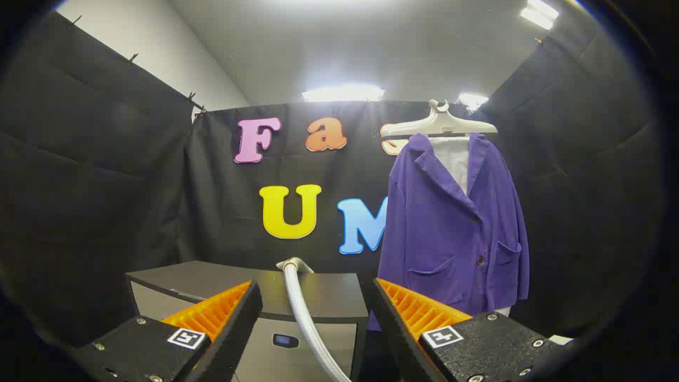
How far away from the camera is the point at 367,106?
4.338 ft

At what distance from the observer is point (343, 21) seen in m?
1.67

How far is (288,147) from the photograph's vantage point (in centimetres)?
119.3

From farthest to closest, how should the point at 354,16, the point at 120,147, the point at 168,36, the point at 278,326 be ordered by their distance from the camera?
1. the point at 354,16
2. the point at 168,36
3. the point at 120,147
4. the point at 278,326

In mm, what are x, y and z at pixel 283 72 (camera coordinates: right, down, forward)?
(-652, -1684, 2452)

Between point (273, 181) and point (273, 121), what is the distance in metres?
0.41

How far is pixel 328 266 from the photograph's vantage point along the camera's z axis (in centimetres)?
102.9

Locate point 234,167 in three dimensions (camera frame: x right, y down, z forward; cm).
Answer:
(-54.7, -14.0, 112.5)

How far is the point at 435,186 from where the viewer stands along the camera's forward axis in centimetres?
54.3

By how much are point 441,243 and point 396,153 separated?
32.35 inches

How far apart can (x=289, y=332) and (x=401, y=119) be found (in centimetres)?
133.9

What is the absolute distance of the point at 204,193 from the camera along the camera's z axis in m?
1.04

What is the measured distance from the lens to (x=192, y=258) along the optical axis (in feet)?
3.10

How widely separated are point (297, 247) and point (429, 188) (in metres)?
0.72

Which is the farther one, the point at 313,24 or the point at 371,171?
the point at 313,24

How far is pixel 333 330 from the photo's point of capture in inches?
12.01

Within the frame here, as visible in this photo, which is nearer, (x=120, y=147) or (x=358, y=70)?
(x=120, y=147)

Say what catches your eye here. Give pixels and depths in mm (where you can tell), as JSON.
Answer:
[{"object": "pale hanger", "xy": [439, 126]}, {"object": "purple jacket", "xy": [457, 224], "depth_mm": 511}]
